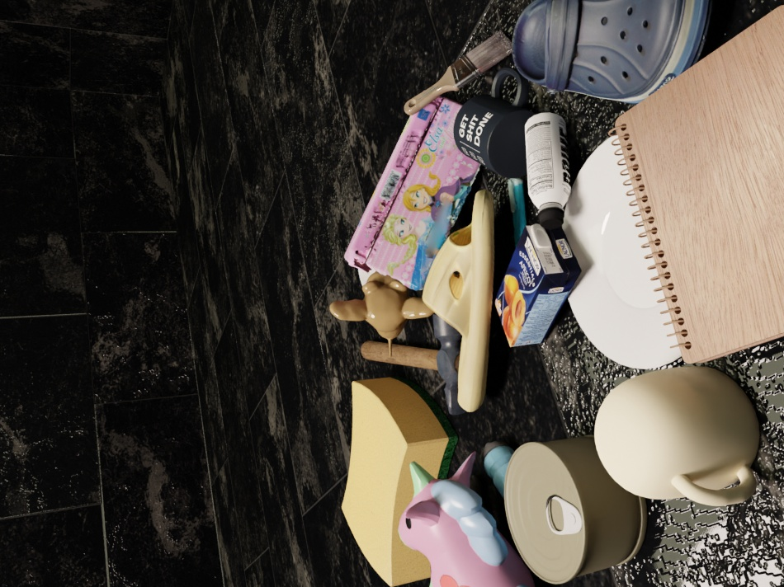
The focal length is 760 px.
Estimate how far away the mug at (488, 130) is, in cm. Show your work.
Edges: (504, 67), (504, 177)
Real span ≈ 11.6 cm
Span in pixels = 177 − 67 = 110 px
Distance from the camera = focal length × real span / span in pixels = 760 × 11.6 / 110 = 80.1 cm
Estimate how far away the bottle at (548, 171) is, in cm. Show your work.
Edges: (544, 112), (553, 229)
Real span ≈ 11.3 cm
Span in pixels = √((553 − 544)² + (229 − 112)²) = 117 px
Distance from the camera = focal length × real span / span in pixels = 760 × 11.3 / 117 = 73.4 cm
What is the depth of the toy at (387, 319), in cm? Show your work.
Edges: (335, 301), (390, 355)
Real span ≈ 10.1 cm
Span in pixels = √((390 − 335)² + (355 − 301)²) = 77 px
Distance from the camera = focal length × real span / span in pixels = 760 × 10.1 / 77 = 99.7 cm
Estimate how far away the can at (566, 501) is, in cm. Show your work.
Edges: (569, 438), (568, 581)
Real span ≈ 13.6 cm
Span in pixels = √((569 − 568)² + (581 − 438)²) = 143 px
Distance from the camera = focal length × real span / span in pixels = 760 × 13.6 / 143 = 72.3 cm
